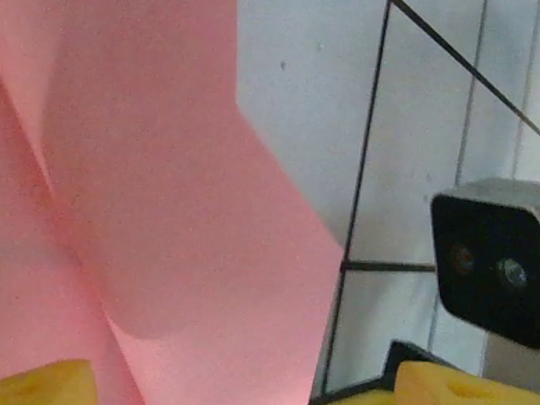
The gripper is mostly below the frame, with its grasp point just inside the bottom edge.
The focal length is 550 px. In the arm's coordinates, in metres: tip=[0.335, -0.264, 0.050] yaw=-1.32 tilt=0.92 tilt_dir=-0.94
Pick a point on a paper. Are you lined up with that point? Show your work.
Paper: at (113, 221)
Spot straight below the gripper: (98, 326)
Error right in the picture ≈ 0.005 m
Error up in the picture ≈ 0.023 m
Picture right, in the arm's axes = (cos(yaw), sin(yaw)) = (cos(-1.32), sin(-1.32)) = (0.248, -0.969)
Picture up, in the arm's axes = (-sin(yaw), cos(yaw)) = (0.969, 0.248)
Move = error right × picture right + error up × picture up = 0.005 × (0.248, -0.969) + 0.023 × (0.969, 0.248) = (0.024, 0.001) m
Target = tip + move = (0.335, -0.264) + (0.024, 0.001) = (0.359, -0.263) m
Distance to move = √(0.024² + 0.001²) = 0.024 m
Lined up (within 0.02 m)? 0.024 ≥ 0.02, so no
